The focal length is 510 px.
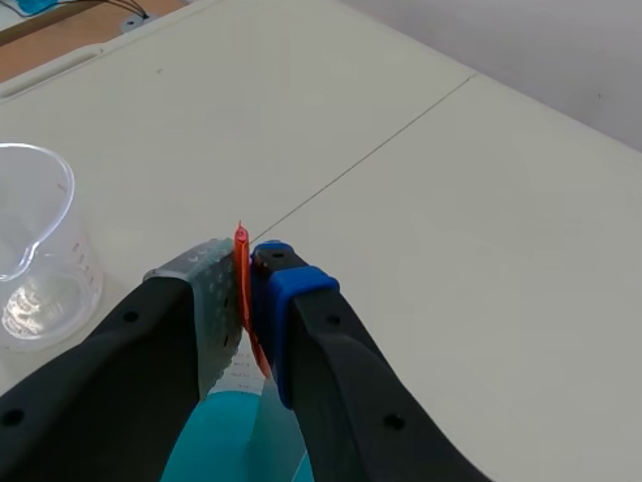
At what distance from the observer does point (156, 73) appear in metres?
0.452

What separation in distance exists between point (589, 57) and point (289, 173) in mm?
351

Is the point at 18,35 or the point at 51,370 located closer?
the point at 51,370

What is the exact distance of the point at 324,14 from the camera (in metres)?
0.516

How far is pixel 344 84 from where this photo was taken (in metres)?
0.450

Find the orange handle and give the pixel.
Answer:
[242,275]

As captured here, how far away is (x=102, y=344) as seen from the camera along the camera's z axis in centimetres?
7.8

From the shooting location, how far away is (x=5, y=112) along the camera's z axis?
0.406 meters

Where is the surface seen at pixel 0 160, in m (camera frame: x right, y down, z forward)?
(-0.174, -0.044, 0.267)

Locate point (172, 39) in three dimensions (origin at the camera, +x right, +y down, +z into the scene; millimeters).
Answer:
(-142, -193, 482)

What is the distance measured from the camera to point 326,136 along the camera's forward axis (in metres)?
0.410

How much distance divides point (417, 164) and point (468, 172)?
3.8cm

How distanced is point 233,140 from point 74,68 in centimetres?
17.2

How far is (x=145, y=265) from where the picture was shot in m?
0.331

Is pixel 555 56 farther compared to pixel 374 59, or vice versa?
pixel 555 56

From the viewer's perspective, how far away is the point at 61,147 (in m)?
0.389

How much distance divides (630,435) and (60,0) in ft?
3.456

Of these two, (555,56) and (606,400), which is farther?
(555,56)
